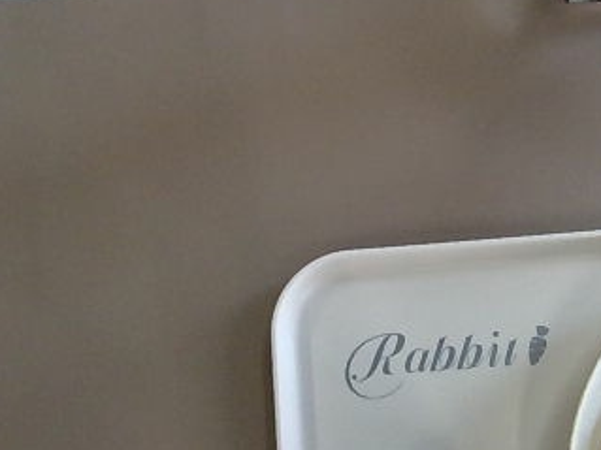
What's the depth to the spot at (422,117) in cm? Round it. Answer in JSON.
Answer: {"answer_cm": 39}
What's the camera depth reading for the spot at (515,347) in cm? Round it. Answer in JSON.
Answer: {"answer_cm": 36}
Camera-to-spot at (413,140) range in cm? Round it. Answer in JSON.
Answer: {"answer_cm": 39}
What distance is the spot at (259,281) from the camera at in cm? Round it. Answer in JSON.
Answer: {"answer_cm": 38}
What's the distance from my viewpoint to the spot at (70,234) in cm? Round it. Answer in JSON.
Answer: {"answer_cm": 40}
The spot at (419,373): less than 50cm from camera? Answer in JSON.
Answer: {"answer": true}
